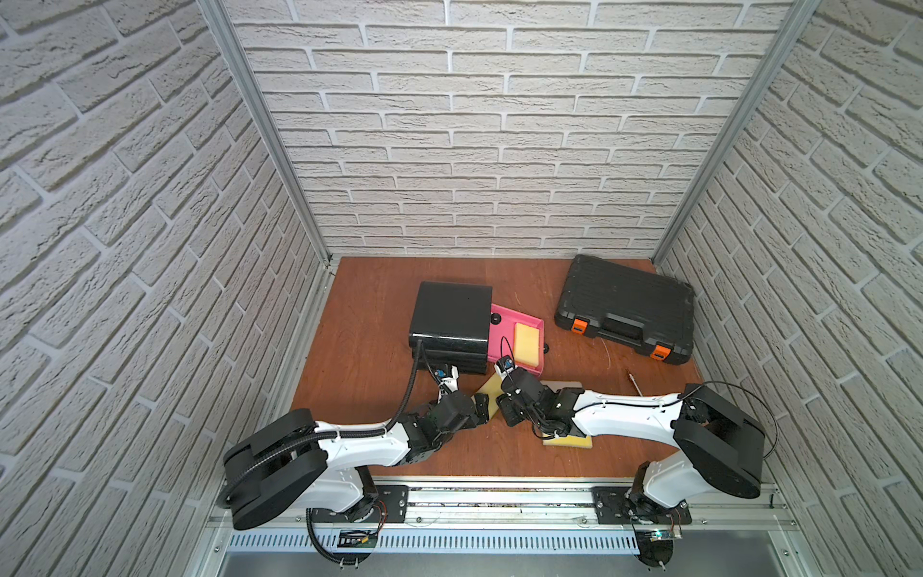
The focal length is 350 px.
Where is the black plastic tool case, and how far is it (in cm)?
(649, 312), 100.0 cm
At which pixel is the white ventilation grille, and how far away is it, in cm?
(237, 544), 71.2 cm
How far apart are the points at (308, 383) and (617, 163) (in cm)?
106.0
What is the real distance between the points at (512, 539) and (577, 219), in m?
0.911
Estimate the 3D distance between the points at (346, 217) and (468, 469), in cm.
84.8
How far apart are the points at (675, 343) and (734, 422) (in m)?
0.503
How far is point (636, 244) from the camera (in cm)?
123.9
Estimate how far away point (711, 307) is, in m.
0.993
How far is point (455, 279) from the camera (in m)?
1.189
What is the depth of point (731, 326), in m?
0.912
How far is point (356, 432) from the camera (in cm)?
53.3
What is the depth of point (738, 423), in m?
0.466
